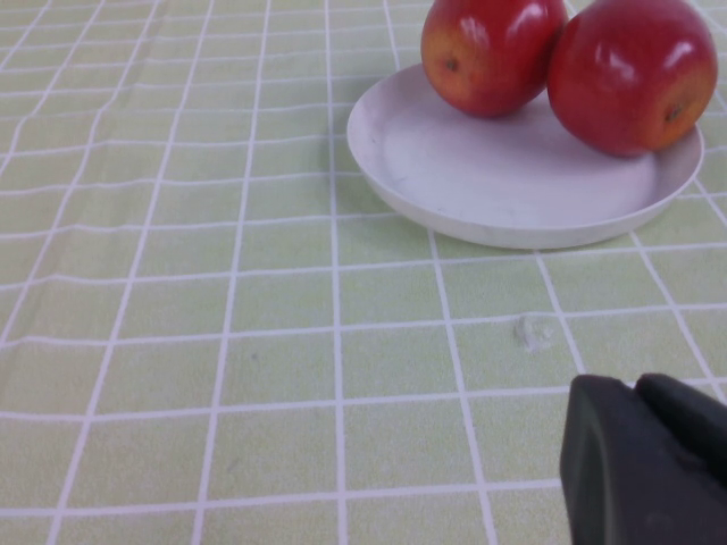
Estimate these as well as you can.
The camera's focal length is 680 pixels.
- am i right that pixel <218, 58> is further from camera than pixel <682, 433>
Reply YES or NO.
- YES
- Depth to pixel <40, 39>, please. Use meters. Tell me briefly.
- I'd estimate 0.544 metres.
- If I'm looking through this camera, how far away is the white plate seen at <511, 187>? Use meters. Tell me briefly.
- Close to 0.363 metres.
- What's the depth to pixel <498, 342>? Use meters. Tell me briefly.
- Roughly 0.285 metres from the viewpoint.
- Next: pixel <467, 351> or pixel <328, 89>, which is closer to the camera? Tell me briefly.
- Pixel <467, 351> sits closer.
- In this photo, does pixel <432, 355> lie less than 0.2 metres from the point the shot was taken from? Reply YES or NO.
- NO
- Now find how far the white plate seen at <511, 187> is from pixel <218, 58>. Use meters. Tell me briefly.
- I'd say 0.257 metres.
